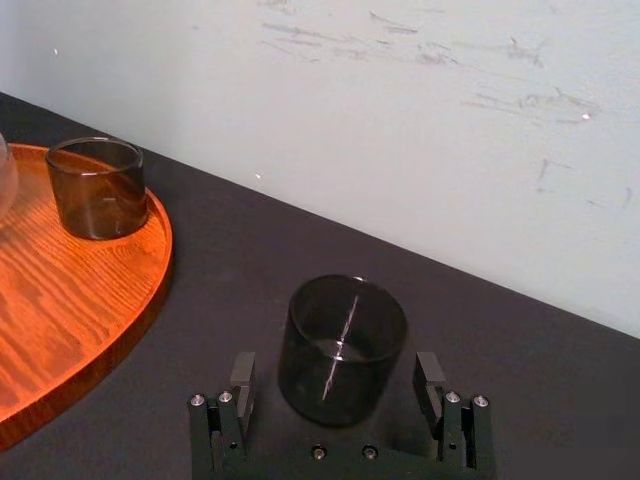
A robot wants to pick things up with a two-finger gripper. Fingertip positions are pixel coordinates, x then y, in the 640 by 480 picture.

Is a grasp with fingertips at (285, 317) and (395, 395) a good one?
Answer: Yes

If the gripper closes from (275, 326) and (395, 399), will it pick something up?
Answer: Yes

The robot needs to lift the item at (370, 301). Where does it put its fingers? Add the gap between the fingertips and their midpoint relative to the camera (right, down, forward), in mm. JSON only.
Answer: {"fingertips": [[269, 325], [412, 371]], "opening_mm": 88, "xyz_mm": [10, 60, 230]}

